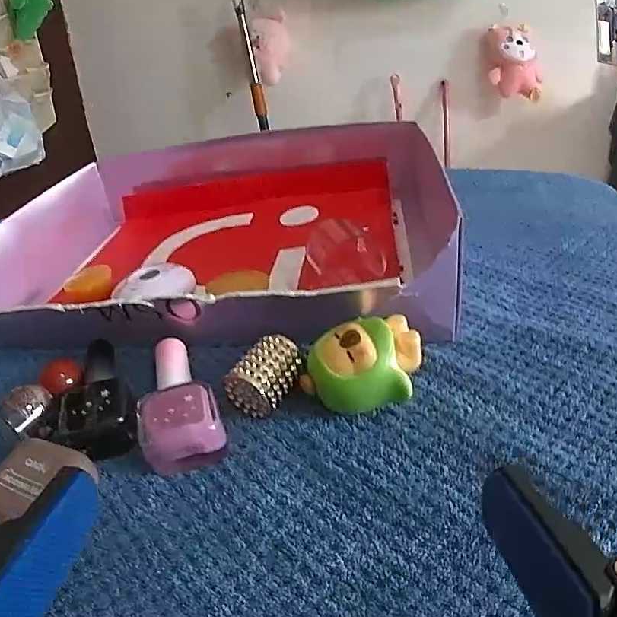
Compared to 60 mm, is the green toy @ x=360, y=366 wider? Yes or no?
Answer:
no
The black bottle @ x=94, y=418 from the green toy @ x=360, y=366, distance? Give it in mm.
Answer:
117
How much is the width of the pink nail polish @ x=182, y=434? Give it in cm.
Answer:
3.4
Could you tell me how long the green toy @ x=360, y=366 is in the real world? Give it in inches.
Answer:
2.1
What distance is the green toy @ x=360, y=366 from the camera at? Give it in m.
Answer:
0.182
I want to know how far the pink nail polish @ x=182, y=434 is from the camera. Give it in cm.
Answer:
17.9
